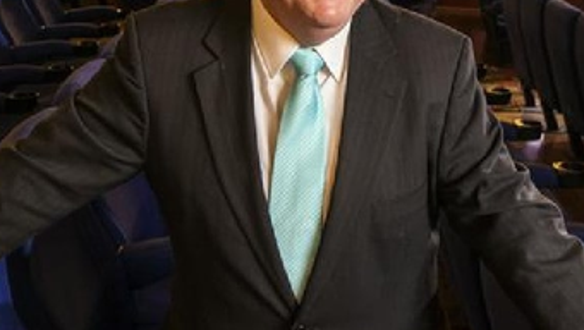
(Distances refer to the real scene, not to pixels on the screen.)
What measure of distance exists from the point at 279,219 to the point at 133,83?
0.68 ft

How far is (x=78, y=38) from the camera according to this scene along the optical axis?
150 inches

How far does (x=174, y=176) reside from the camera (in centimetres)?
101

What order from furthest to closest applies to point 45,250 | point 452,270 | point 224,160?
point 452,270 > point 45,250 > point 224,160

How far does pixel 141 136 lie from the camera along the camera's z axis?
103 centimetres

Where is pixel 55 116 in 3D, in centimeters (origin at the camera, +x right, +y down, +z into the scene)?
(-25, -5, 105)

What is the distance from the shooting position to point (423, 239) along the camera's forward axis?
104 centimetres

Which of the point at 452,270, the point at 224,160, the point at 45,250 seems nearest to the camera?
the point at 224,160

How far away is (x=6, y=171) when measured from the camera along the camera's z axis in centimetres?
102

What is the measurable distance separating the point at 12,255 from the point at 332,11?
1.55 ft

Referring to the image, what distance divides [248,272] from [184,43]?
248 millimetres

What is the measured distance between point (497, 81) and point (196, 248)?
4.01 meters

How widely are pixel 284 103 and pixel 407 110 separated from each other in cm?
13

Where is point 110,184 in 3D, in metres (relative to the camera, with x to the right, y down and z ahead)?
(-0.20, 0.02, 1.06)

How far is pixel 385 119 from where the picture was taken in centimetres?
99

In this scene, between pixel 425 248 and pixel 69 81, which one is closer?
pixel 425 248

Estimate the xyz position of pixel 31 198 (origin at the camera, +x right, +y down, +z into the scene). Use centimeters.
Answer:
(-27, 3, 101)

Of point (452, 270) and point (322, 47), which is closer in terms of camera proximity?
point (322, 47)

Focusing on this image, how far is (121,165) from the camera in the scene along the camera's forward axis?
1.04m

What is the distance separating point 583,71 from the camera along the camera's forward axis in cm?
276

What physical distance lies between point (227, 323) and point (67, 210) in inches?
8.3

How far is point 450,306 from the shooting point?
2354mm
